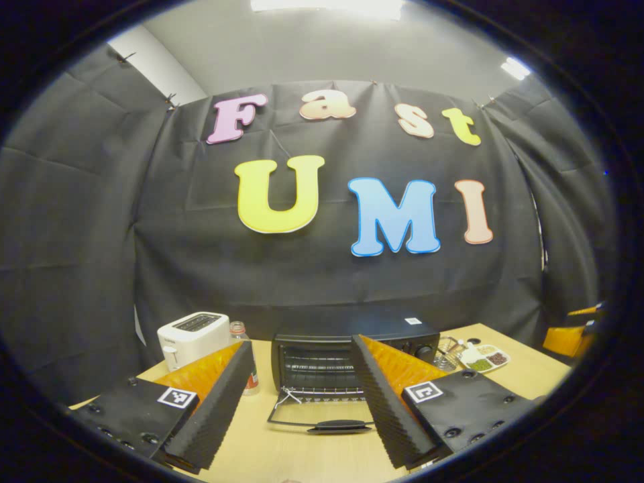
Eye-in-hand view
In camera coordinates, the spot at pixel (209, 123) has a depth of eighty-five centimetres.
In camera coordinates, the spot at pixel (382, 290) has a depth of seventy-four centimetres.
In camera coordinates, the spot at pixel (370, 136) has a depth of eighty-four centimetres.
